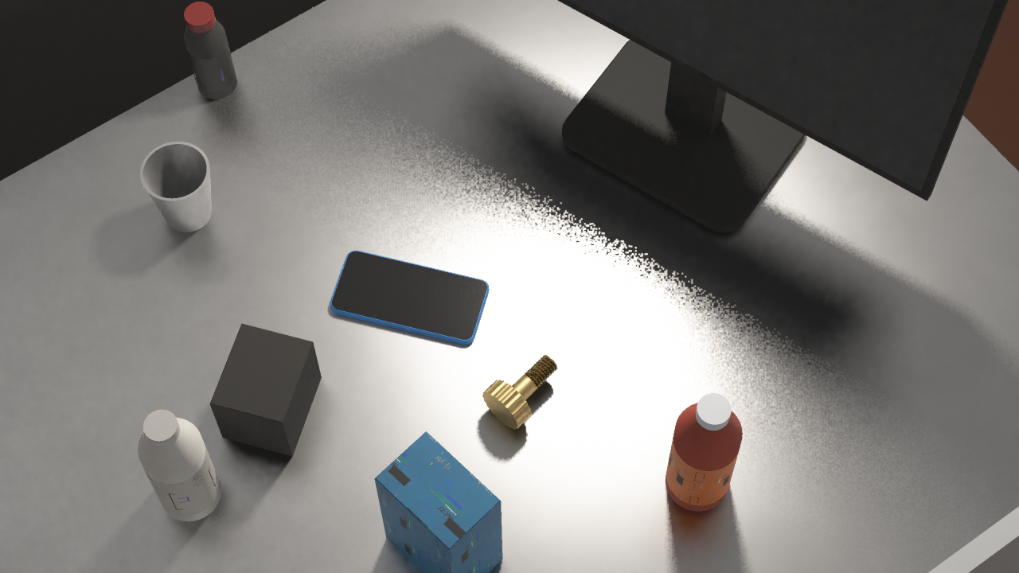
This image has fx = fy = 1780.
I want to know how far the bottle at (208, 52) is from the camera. Approximately 184 centimetres.
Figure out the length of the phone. close to 15 centimetres
